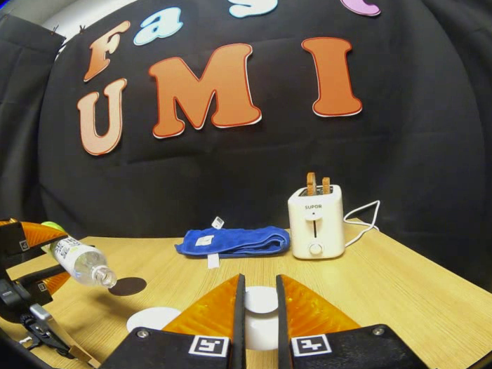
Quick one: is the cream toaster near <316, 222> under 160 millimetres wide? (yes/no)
yes
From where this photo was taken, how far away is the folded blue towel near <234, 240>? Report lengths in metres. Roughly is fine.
The depth is 0.55 metres.
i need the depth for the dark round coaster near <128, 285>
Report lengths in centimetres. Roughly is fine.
The depth is 37 centimetres.
